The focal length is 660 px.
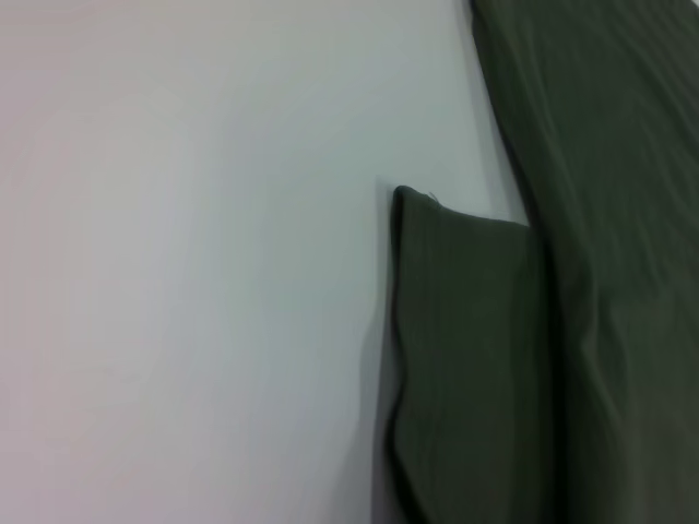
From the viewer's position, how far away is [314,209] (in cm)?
21.9

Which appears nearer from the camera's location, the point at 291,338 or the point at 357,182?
the point at 291,338

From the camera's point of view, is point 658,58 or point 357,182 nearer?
point 357,182

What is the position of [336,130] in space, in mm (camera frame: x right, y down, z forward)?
(-2, -50, 242)

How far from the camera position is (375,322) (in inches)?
8.71

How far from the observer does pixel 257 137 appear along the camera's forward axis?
0.218 meters

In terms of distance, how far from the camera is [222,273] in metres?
0.190

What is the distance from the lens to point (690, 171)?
439 millimetres

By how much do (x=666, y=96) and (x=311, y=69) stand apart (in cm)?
32.3

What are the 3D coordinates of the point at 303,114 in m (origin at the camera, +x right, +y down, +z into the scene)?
(-0.014, -0.054, 0.235)

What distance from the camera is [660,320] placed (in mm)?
326

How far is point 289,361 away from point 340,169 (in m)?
0.076

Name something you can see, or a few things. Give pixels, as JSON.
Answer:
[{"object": "sleeve", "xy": [470, 361]}]

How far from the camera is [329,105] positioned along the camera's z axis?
0.804ft

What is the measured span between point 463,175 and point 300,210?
0.096 metres

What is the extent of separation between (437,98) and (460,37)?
5.6cm

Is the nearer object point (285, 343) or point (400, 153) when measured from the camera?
point (285, 343)

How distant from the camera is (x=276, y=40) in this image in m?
0.242
